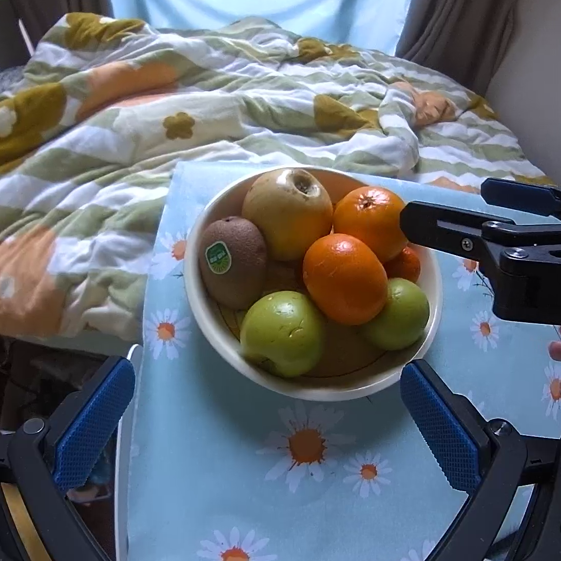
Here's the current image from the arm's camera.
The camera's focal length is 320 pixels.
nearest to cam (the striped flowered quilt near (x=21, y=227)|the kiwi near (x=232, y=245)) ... The kiwi
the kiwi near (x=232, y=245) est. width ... 1.8 in
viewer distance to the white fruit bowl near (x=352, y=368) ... 8.4 in
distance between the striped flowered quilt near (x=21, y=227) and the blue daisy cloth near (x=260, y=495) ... 23.7 in
